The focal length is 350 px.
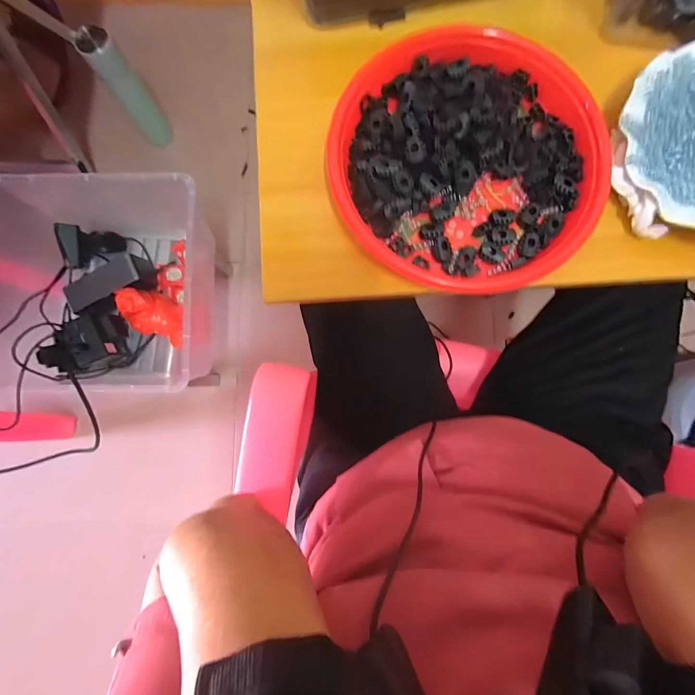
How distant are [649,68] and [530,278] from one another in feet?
0.752

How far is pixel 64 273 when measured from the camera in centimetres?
60.0

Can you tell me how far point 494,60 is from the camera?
1.061 feet

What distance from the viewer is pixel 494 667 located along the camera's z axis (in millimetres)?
175

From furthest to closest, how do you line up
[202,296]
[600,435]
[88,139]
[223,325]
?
[88,139] > [223,325] > [202,296] > [600,435]

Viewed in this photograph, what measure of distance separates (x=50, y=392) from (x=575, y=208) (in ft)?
3.044

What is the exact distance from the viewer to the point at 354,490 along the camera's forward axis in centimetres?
33.3

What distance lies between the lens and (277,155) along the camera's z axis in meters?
0.309

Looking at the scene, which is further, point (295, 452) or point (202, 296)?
point (202, 296)

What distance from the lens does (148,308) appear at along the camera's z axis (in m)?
0.542

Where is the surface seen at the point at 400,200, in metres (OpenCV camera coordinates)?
(0.046, -0.128, 0.302)

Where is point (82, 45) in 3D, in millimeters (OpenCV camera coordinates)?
(-491, -560, 643)

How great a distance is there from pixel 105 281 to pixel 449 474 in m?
0.636

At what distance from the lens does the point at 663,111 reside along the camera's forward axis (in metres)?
0.307

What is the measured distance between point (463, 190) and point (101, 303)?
1.885 feet

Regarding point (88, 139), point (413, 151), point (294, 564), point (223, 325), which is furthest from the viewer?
point (88, 139)

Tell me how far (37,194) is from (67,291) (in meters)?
0.152

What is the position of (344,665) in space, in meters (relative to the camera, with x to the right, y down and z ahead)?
(-0.001, 0.116, 0.127)

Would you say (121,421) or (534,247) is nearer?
(534,247)

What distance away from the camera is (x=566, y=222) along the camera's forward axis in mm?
311

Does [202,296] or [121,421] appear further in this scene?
[121,421]

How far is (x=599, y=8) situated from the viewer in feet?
1.106
